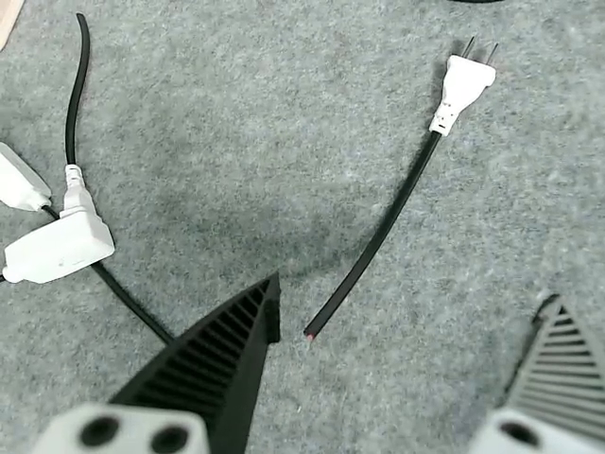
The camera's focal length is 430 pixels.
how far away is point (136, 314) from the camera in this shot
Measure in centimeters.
23.8 cm
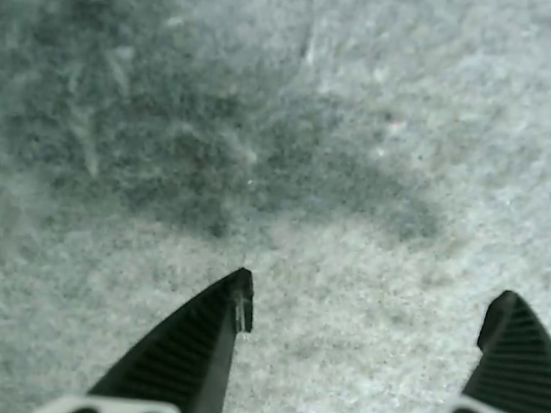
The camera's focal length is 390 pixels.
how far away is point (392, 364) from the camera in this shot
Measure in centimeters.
14.5 cm
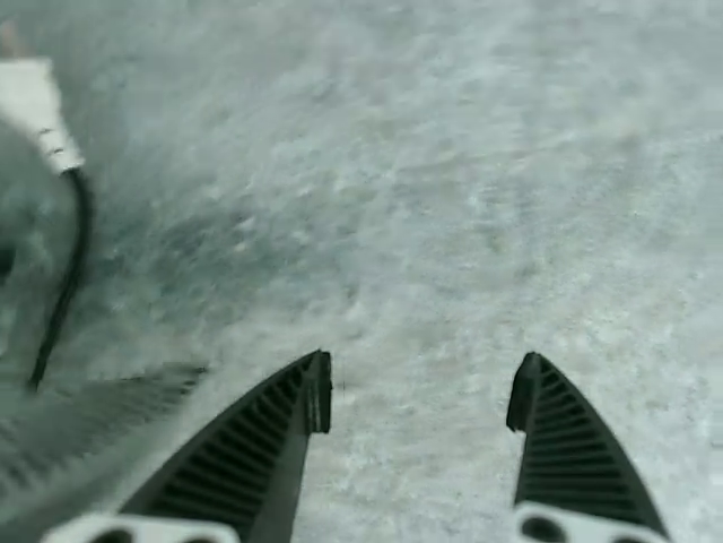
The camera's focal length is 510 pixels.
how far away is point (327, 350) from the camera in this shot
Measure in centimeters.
18.7 cm
